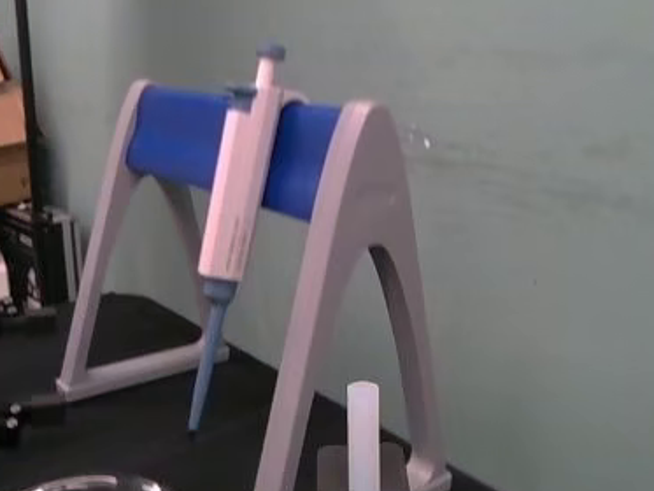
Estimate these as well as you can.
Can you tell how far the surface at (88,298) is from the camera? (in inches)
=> Its depth is about 23.1 in.
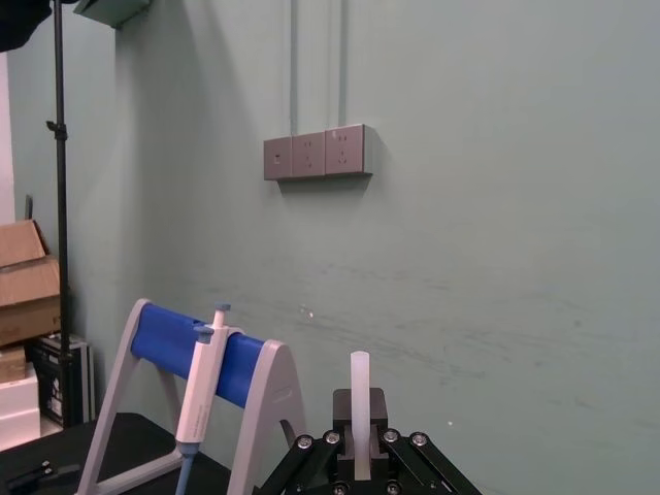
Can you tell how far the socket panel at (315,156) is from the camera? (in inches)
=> Its depth is about 31.3 in.
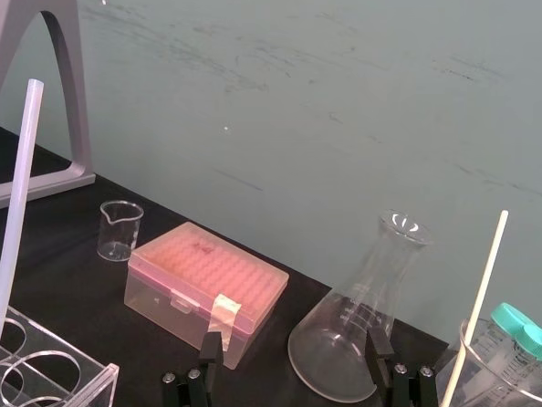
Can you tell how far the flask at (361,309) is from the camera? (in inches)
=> Its depth is about 10.4 in.
